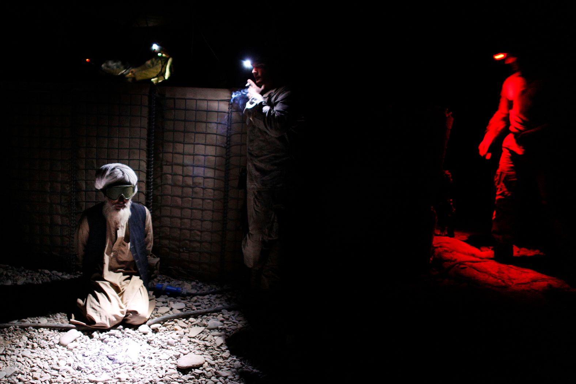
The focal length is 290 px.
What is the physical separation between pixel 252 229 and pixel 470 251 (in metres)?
4.03

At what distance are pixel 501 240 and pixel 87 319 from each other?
18.4 ft

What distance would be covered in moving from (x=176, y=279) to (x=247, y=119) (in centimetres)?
238

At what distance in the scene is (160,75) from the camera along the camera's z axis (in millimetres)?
4270

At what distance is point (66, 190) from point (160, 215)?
130cm

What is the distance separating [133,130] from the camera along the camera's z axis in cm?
372

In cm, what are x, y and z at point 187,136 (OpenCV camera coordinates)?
(-129, -72, 373)

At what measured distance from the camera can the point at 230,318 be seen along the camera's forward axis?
10.5ft

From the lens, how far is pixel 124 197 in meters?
2.95

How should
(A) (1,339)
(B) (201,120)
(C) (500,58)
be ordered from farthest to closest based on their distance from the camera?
(C) (500,58)
(B) (201,120)
(A) (1,339)

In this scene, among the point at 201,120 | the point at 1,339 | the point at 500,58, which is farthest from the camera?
the point at 500,58

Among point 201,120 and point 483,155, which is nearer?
point 201,120

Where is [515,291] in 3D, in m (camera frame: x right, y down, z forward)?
(2.87, 1.26, 3.67)

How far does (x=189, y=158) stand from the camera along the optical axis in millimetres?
3766

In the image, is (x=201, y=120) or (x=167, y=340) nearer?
(x=167, y=340)

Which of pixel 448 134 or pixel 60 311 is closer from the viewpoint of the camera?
pixel 60 311

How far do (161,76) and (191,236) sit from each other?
2.39 meters

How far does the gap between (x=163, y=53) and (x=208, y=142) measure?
5.91 ft

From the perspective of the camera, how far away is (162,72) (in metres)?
4.26

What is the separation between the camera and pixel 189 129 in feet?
12.2

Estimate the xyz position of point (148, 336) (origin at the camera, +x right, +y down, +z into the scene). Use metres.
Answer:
(-1.36, 1.40, 2.83)

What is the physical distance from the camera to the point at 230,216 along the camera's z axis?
383 cm

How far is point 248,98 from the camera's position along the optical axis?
3439mm
